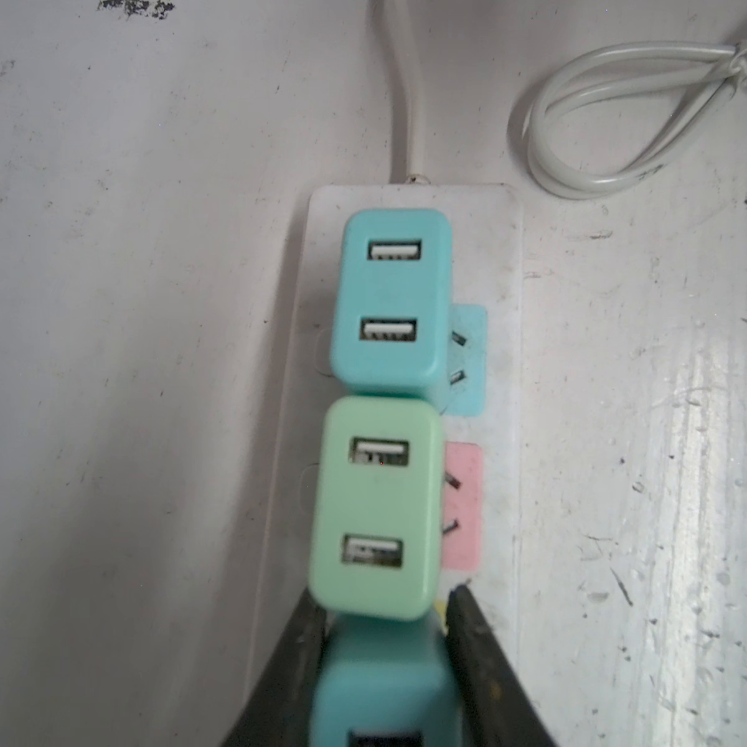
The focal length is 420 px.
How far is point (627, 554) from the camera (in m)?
0.14
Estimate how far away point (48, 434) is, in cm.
18.2
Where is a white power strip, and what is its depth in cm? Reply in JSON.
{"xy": [502, 271], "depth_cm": 14.0}
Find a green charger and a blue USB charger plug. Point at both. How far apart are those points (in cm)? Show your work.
Green charger: at (376, 505), depth ≈ 8.6 cm
Blue USB charger plug: at (383, 691), depth ≈ 7.1 cm
Difference in the image plane ≈ 2.5 cm
Depth difference = 8.6 - 7.1 = 1.5 cm
Straight-line distance = √(difference in the image plane² + depth difference²) = √(2.5² + 1.5²) = 2.9 cm
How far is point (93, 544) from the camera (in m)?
0.17
